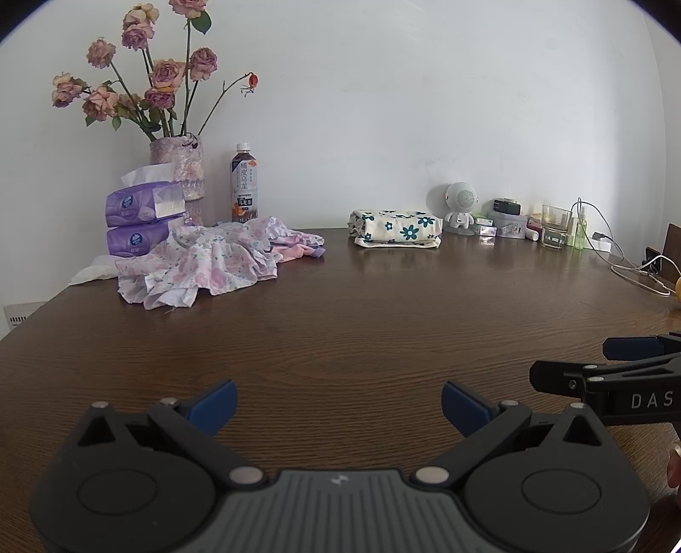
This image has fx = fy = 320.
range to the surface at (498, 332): 28.2cm
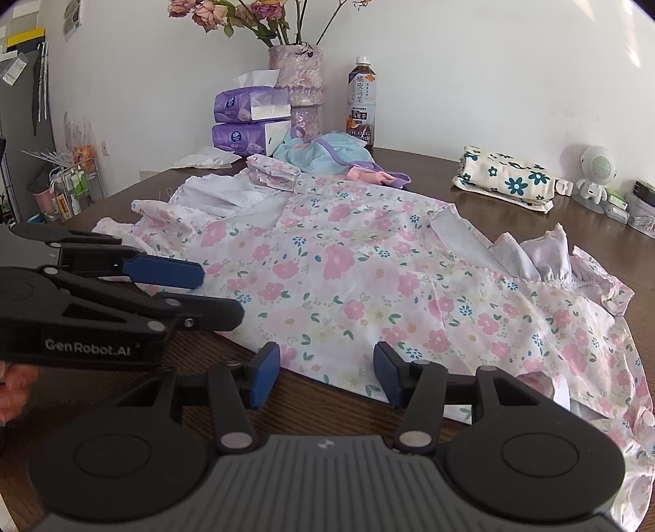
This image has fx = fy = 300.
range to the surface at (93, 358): 8.2cm
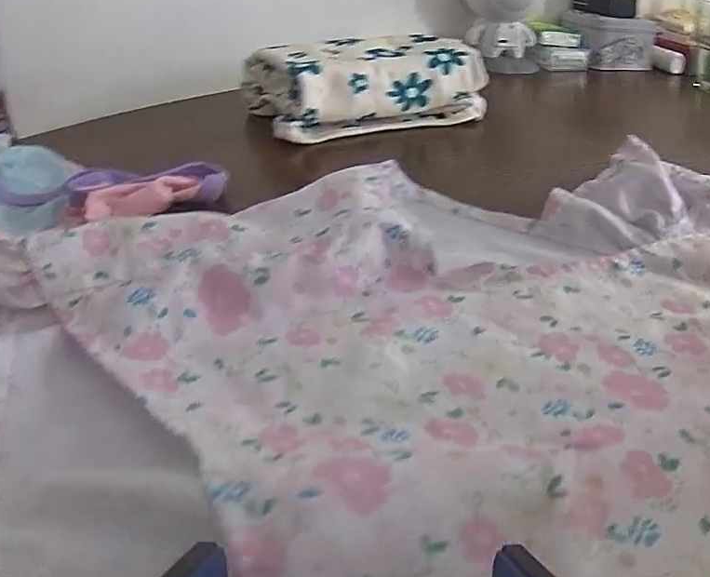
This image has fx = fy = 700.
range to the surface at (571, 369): 24.8cm
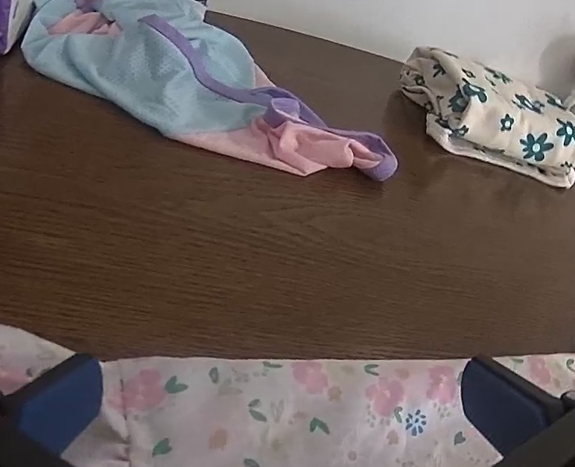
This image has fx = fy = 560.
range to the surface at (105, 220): 25.4cm
